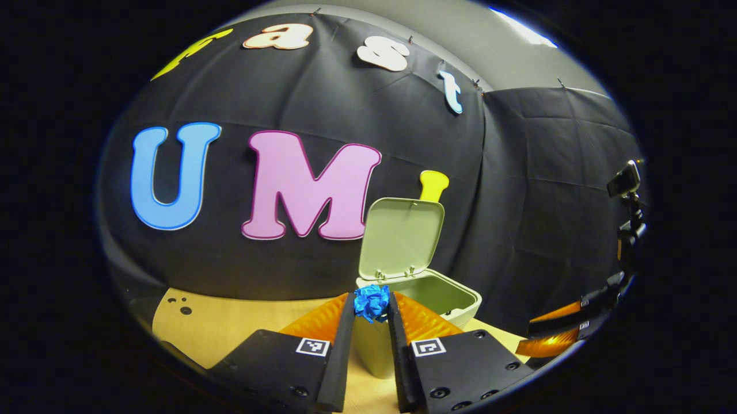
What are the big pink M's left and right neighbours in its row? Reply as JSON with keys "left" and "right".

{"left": "blue letter U", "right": "yellow letter I"}

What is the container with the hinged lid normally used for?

It is normally used for holding trash.

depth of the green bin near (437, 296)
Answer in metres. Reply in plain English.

It's 0.365 metres away.

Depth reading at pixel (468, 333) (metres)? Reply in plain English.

0.062 metres from the camera.

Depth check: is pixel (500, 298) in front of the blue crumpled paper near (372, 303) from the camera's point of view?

No

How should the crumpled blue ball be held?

Gently, without squashing it.

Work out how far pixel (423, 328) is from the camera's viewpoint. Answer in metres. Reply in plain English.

Depth: 0.081 metres.

